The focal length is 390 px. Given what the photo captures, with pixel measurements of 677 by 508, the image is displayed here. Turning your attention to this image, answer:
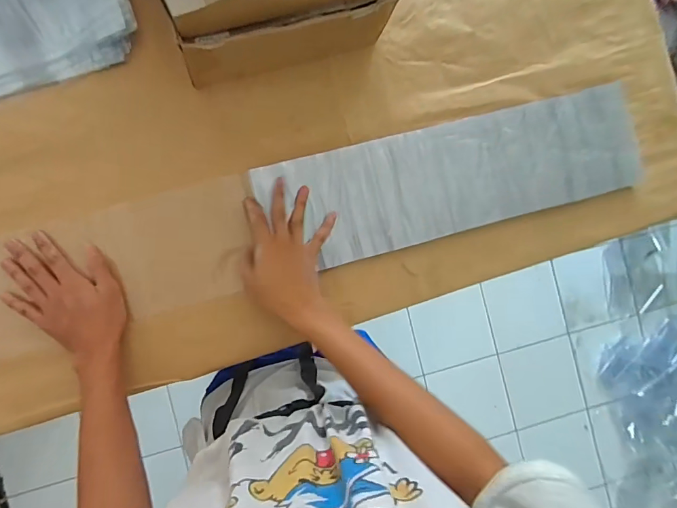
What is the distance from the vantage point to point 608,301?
1596 mm

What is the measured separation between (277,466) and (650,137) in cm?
68.2

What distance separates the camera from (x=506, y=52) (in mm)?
569

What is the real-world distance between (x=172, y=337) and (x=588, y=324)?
1576mm

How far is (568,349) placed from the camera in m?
1.56

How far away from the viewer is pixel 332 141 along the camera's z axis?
53.5 centimetres

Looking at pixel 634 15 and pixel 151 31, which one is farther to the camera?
pixel 634 15

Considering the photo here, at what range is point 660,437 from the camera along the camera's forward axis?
1.55 m

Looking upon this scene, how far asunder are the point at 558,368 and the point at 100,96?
66.75 inches

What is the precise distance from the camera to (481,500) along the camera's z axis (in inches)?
13.35

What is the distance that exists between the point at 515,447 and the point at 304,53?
1.56 metres

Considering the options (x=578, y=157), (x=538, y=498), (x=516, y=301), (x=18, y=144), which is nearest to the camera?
(x=538, y=498)

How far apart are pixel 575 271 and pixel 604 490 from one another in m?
0.82

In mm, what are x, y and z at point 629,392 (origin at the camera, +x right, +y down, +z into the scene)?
(1062, 510, 1566)

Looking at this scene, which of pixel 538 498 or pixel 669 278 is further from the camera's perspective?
pixel 669 278

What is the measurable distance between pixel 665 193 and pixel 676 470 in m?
1.52

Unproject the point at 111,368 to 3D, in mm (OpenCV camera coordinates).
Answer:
(-258, 129, 419)

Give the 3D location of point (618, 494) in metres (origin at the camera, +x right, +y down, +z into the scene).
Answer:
(1.026, 0.891, 1.572)

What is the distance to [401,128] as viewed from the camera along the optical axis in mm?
539

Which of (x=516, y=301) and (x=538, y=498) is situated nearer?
(x=538, y=498)

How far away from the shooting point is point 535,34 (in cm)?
58.2

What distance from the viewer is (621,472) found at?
157.1 centimetres

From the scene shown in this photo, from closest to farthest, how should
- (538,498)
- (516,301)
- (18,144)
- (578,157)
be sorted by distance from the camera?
(538,498)
(18,144)
(578,157)
(516,301)
